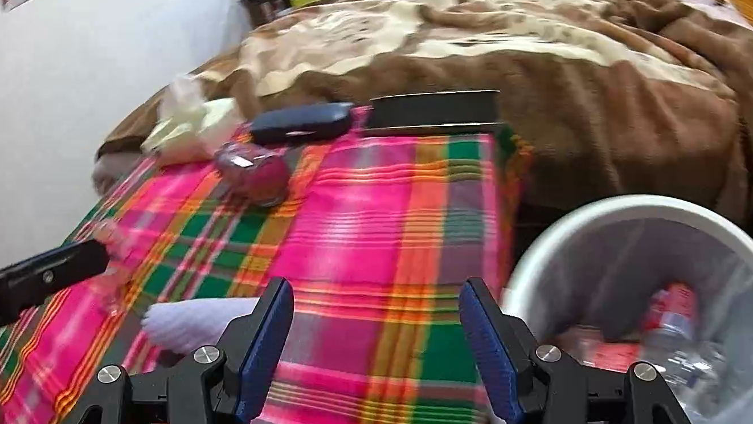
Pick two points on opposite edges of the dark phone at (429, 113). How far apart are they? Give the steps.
Actual size ≈ 14.3 cm
Edge pixels: (369, 116), (497, 110)
Size in pixels = √((497 - 369)² + (116 - 110)²) = 128 px
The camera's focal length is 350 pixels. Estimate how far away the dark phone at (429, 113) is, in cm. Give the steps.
Depth = focal length · actual size / size in pixels = 350 · 14.3 / 128 = 39.1 cm
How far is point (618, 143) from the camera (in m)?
0.454
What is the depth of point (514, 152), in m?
0.396
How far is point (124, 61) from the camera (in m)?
1.272
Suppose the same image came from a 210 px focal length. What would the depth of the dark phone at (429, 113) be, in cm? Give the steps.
Depth = focal length · actual size / size in pixels = 210 · 14.3 / 128 = 23.5 cm
